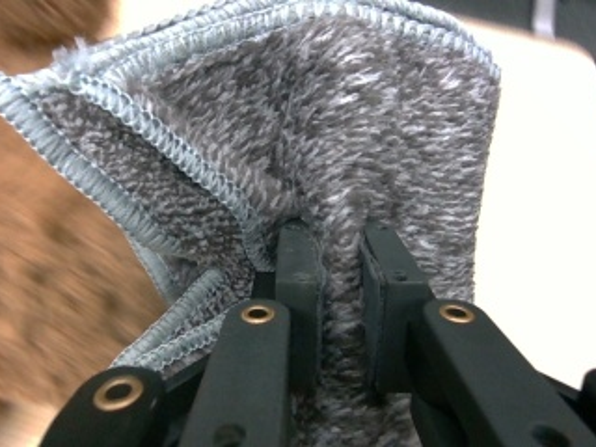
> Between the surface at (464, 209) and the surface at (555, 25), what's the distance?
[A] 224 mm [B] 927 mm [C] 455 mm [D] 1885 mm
D
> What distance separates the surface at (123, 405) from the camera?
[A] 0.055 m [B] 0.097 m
A
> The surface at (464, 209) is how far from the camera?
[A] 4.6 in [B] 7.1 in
A
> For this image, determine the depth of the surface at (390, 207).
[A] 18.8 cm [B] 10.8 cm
B
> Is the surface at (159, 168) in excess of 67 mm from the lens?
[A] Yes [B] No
A
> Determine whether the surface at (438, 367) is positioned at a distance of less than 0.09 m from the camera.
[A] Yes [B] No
A
